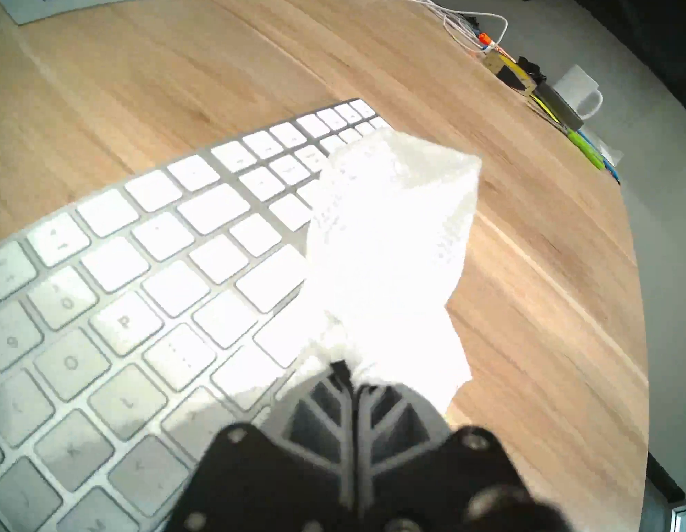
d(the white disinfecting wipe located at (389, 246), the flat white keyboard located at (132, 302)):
90 mm.
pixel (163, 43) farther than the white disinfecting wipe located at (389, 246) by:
68 mm.
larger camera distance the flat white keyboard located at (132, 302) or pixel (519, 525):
The flat white keyboard located at (132, 302).
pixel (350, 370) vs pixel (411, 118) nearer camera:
Pixel (350, 370).
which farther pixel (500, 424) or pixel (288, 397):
Pixel (500, 424).
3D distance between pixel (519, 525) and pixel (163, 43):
280 mm.
